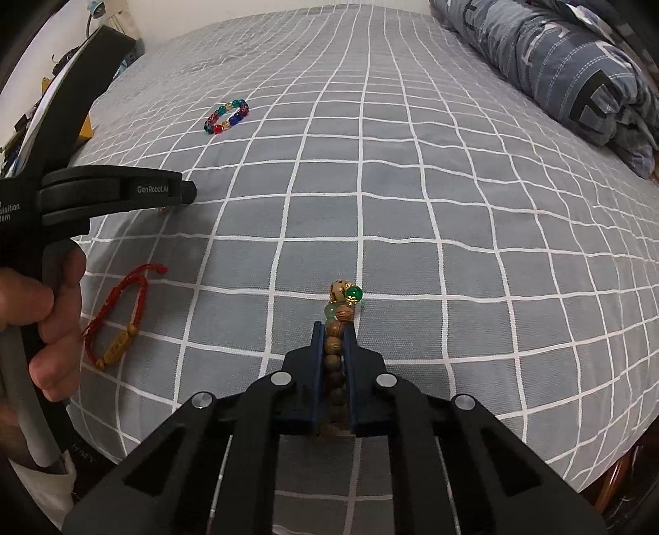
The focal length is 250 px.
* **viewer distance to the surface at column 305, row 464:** 91 millimetres
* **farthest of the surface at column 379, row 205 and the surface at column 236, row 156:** the surface at column 236, row 156
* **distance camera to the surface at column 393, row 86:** 265 millimetres
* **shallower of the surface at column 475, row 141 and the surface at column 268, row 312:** the surface at column 268, row 312
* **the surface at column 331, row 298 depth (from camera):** 125 millimetres
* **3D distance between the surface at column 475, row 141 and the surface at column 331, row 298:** 209 millimetres
